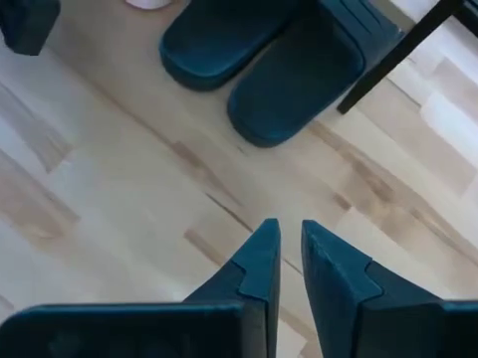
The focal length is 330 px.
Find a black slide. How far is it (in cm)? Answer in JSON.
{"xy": [341, 38], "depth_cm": 33.1}
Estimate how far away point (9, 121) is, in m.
0.294
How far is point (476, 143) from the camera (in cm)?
37.3
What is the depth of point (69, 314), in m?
0.034
